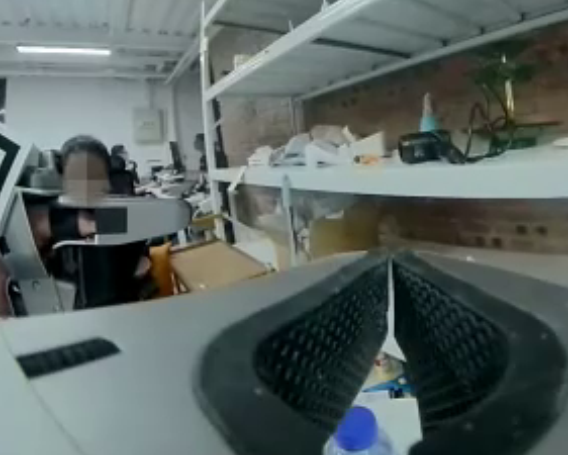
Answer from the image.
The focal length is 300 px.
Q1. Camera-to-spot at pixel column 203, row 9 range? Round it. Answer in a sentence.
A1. The spot at pixel column 203, row 9 sits about 1.6 m away.

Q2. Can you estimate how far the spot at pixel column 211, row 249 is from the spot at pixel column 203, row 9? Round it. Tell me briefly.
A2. Roughly 1.3 m in a straight line.

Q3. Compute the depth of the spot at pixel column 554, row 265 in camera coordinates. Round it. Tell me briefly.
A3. It's roughly 0.8 m from the lens.

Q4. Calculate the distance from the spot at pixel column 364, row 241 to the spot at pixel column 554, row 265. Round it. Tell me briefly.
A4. The distance is about 0.7 m.

